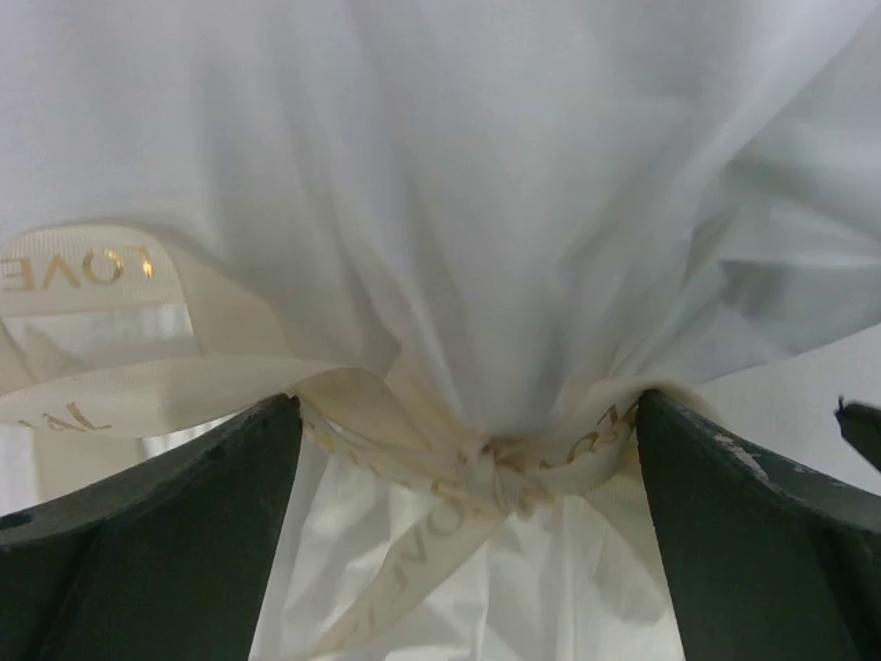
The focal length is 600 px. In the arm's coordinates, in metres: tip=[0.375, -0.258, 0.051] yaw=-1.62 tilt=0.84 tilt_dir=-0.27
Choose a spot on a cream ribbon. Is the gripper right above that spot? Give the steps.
Cream ribbon: at (92, 336)
Spot straight below the gripper: (456, 399)
Gap right in the image ≈ -0.094 m
Gap up in the image ≈ 0.018 m
Image right, in the arm's axes = (cos(yaw), sin(yaw)) = (cos(-1.62), sin(-1.62)) = (-0.049, -0.999)
Image up, in the arm's axes = (-sin(yaw), cos(yaw)) = (0.999, -0.049)
Move = gap right · image right + gap up · image up = -0.094 · (-0.049, -0.999) + 0.018 · (0.999, -0.049) = (0.023, 0.093) m
Goal = tip + move = (0.375, -0.258) + (0.023, 0.093) = (0.398, -0.165) m
Length of the move = √(0.023² + 0.093²) = 0.096 m
Lined up (within 0.02 m)? 0.096 ≥ 0.02, so no
